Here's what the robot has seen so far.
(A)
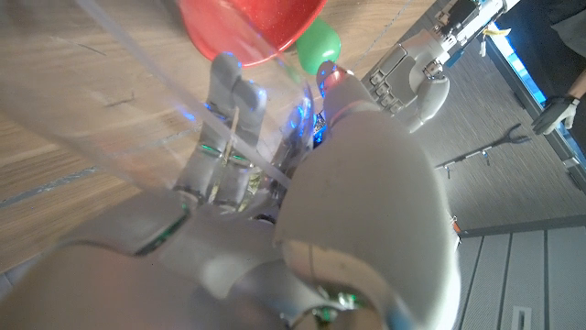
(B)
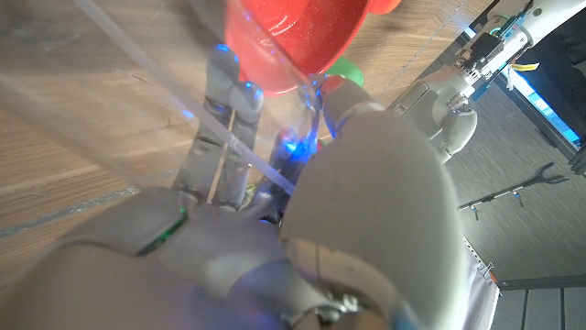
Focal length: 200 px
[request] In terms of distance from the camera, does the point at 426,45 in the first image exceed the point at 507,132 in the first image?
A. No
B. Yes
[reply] A
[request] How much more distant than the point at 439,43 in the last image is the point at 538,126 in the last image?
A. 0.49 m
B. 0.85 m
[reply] B
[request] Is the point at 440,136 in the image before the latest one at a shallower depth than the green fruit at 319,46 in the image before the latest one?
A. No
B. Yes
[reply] A
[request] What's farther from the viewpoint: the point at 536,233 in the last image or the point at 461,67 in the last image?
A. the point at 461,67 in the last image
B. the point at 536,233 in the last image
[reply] B
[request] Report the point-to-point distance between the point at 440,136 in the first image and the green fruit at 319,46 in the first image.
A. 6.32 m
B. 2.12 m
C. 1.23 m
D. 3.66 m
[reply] B
